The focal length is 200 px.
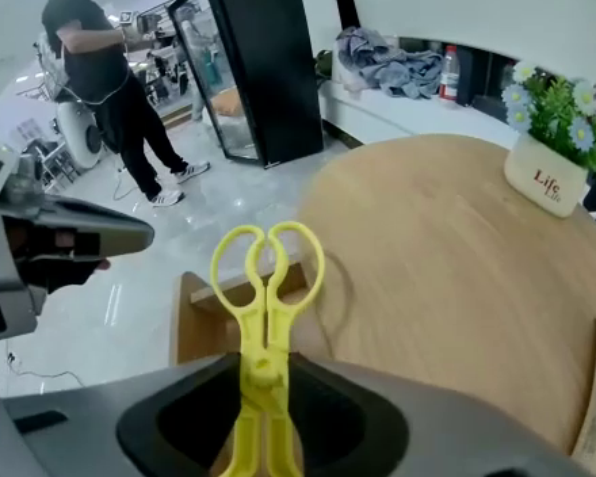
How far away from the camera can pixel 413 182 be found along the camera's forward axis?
0.256 meters

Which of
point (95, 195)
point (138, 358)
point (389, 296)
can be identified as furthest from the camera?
point (95, 195)

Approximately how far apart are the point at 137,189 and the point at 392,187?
6.311 feet

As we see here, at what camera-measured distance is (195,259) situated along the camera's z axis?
0.812 m

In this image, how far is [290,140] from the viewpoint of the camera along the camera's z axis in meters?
1.149

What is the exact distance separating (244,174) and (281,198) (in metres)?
0.392

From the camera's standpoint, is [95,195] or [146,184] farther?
[95,195]

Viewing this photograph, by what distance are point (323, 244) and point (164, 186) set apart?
150.4 centimetres

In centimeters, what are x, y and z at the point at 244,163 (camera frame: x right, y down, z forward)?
(-35.4, -52.0, 132.7)

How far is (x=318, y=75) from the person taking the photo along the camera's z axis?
1.130 metres

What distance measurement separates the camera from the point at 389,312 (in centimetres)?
15.3

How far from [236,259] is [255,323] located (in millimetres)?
710

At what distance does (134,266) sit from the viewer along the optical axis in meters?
0.831

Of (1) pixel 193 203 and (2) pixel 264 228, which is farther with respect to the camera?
(1) pixel 193 203

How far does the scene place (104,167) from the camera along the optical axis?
7.449 ft

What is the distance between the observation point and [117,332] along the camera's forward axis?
59.6 centimetres

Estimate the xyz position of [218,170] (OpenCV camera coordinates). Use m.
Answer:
(-0.541, -0.488, 1.328)
